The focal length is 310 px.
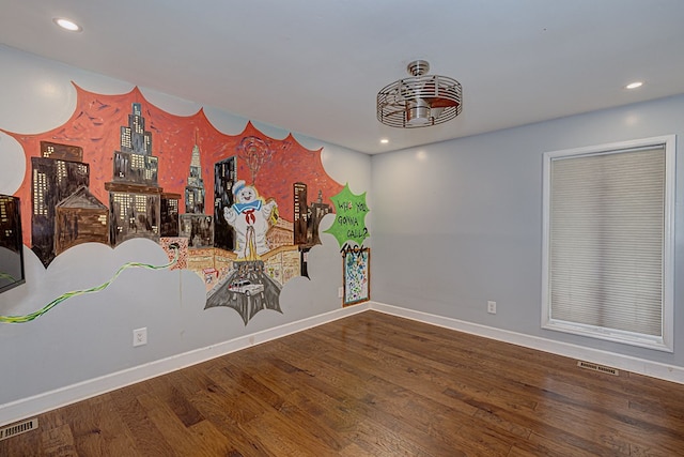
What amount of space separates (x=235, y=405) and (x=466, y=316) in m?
2.73

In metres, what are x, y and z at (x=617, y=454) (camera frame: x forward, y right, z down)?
(1.74, 1.55, 1.27)

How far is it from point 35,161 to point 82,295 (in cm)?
96

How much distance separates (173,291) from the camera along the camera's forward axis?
268 centimetres

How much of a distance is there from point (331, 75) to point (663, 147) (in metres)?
2.86

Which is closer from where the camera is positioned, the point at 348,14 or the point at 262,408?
the point at 348,14

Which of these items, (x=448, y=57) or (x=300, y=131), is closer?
(x=448, y=57)

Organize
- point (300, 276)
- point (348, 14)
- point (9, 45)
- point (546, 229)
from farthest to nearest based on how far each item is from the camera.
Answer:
1. point (300, 276)
2. point (546, 229)
3. point (9, 45)
4. point (348, 14)

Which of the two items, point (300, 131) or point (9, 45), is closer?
point (9, 45)

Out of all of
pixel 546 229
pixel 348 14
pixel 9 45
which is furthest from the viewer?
pixel 546 229

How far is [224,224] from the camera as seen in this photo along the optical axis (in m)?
3.02

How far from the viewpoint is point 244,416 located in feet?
6.79

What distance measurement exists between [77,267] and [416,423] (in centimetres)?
258

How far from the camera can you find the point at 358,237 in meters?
4.50

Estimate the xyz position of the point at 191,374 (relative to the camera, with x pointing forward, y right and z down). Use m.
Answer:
(2.63, -1.28, 1.24)

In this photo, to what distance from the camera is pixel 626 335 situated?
110 inches

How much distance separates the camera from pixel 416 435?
1.90 m

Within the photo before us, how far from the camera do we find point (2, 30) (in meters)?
1.77

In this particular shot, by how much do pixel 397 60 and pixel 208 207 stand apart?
2.04 m

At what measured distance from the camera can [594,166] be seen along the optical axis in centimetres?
294

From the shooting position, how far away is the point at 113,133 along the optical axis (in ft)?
7.79

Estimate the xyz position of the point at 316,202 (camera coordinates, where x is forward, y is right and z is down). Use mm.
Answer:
(3928, -319, -326)

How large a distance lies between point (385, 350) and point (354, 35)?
2757 mm
